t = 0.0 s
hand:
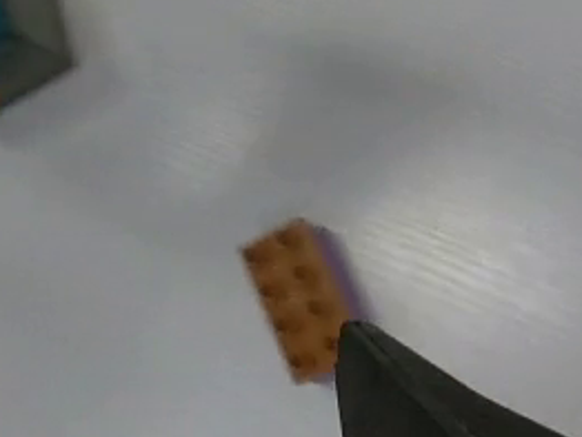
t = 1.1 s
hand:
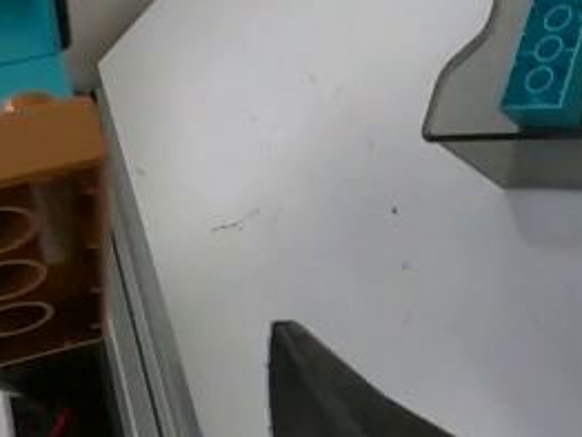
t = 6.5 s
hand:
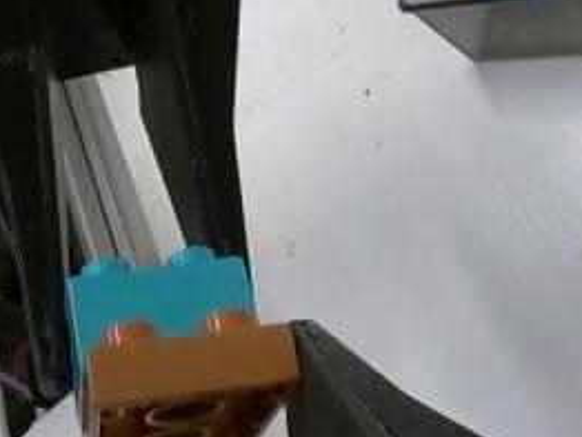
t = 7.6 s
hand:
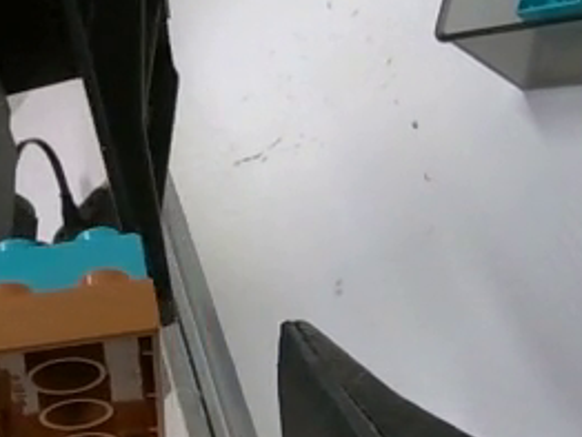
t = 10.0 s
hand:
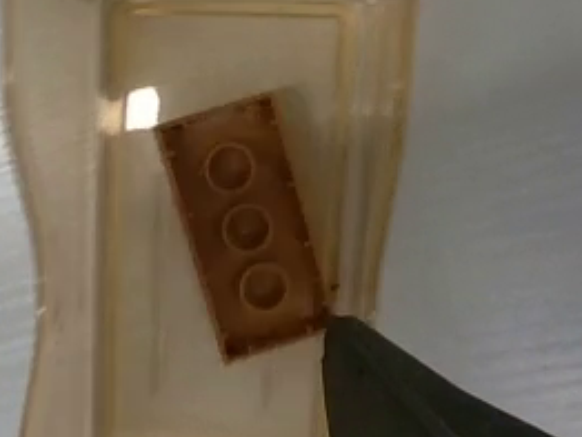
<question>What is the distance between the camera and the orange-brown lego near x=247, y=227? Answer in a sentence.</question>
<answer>The camera is 8.9 inches from the orange-brown lego near x=247, y=227.</answer>
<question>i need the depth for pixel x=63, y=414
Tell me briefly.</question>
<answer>Close to 9.8 inches.</answer>
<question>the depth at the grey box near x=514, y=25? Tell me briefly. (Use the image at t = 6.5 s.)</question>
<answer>15.6 inches or so.</answer>
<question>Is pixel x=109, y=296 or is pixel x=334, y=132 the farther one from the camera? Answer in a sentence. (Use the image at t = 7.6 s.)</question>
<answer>Pixel x=334, y=132 is further.</answer>
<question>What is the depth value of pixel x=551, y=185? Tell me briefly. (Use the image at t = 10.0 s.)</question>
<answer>Approximately 9.3 inches.</answer>
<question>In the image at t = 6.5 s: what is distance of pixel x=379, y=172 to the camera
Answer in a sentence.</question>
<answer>It's roughly 18.2 inches from the lens.</answer>
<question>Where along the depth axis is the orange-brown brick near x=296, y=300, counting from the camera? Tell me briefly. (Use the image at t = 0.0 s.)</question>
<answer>Looks like 14.4 inches.</answer>
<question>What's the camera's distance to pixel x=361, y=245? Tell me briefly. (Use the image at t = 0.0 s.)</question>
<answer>Maybe 15.3 inches.</answer>
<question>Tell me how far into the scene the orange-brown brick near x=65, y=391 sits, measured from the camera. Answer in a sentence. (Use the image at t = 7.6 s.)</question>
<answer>It's 5.4 inches away.</answer>
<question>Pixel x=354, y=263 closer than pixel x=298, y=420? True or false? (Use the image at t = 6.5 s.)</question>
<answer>false</answer>
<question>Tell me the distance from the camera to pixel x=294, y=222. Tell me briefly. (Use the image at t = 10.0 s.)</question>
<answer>Close to 8.9 inches.</answer>
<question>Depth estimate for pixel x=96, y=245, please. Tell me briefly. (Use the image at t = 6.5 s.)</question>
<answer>Maybe 22.8 inches.</answer>
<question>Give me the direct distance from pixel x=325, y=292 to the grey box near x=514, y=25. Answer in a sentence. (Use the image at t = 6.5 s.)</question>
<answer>It's about 6.2 inches.</answer>
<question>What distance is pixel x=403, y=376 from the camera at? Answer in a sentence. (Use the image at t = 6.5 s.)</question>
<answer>Its depth is about 16.4 inches.</answer>
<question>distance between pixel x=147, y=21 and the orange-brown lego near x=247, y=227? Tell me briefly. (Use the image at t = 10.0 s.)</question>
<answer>Approximately 2.4 inches.</answer>
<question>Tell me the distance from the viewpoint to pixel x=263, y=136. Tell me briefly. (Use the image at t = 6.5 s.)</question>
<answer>Estimated at 20.6 inches.</answer>
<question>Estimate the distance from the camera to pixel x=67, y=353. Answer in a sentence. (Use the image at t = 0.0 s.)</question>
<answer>Its depth is about 17.2 inches.</answer>
